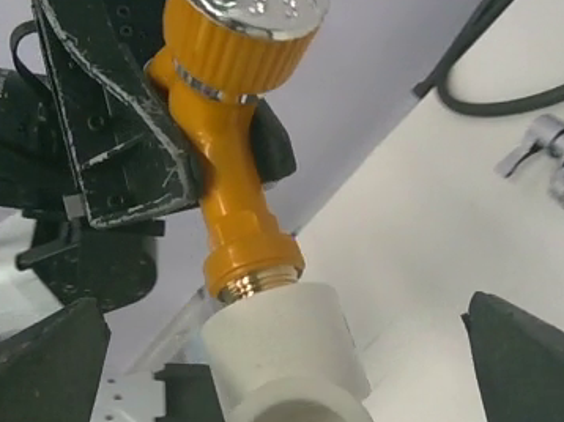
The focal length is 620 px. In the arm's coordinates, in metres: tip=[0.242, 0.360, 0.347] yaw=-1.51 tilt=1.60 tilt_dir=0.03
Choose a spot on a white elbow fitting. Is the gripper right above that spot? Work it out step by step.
White elbow fitting: pixel (279, 392)
Going straight down, the gripper lands at: (287, 308)
Offset right in the picture ≈ 0.000 m
Offset up in the picture ≈ -0.022 m
Picture right, in the arm's axes = (cos(yaw), sin(yaw)) = (cos(-1.51), sin(-1.51)) = (0.061, -0.998)
Picture up, in the arm's axes = (-sin(yaw), cos(yaw)) = (0.998, 0.061)
Move = offset right * picture right + offset up * picture up = 0.000 * (0.061, -0.998) + (-0.022) * (0.998, 0.061) = (-0.022, -0.001) m
Goal = tip + move = (0.242, 0.360) + (-0.022, -0.001) = (0.220, 0.359) m
Distance to move = sqrt((-0.022)^2 + (-0.001)^2) = 0.022 m
Lined up (within 0.02 m)? 0.022 >= 0.02, so no
